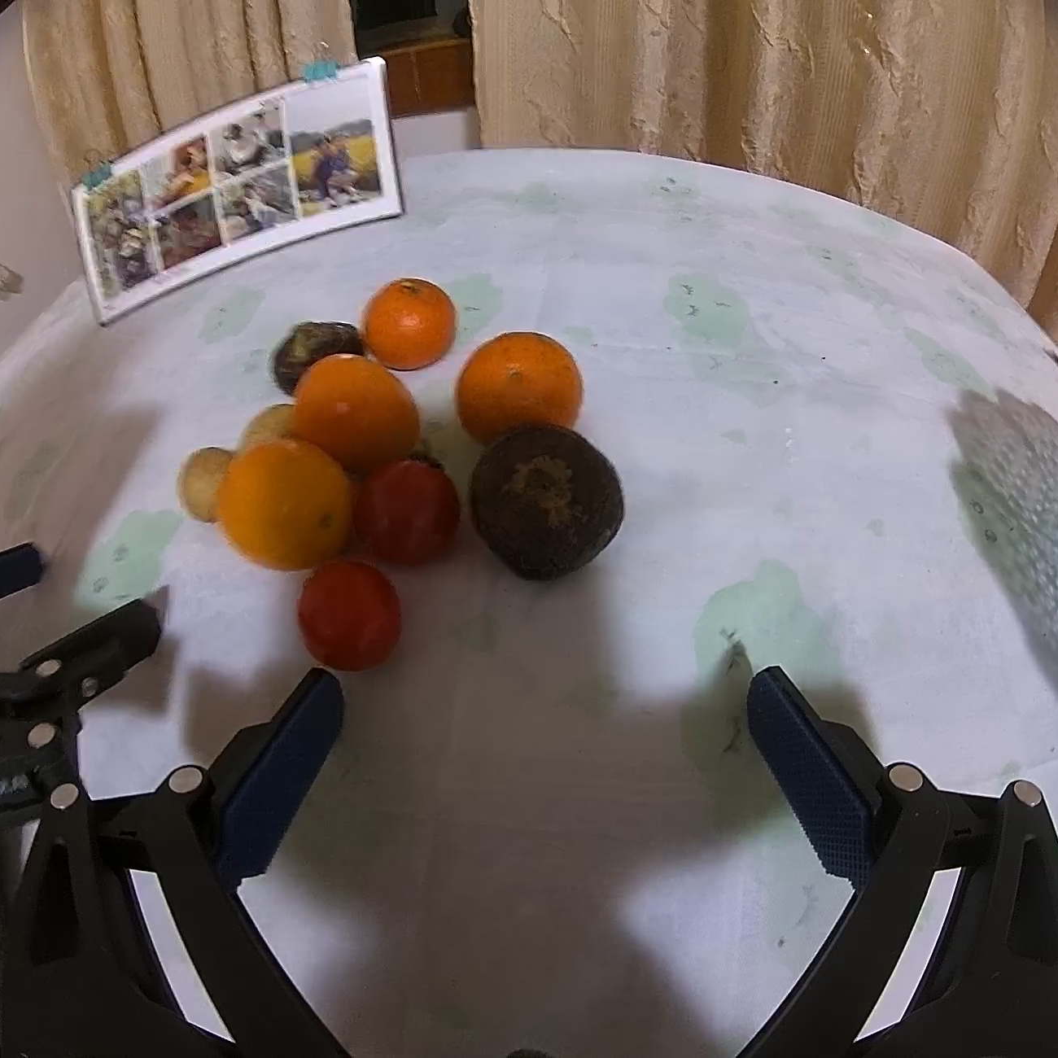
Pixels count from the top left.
the small round brown fruit located at [543, 494] est. width: 3.9 cm
farther item, the small dark fruit located at [308, 343] vs the small red fruit located at [348, 608]: the small dark fruit
the small round brown fruit located at [543, 494] distance to camera: 12.2 cm
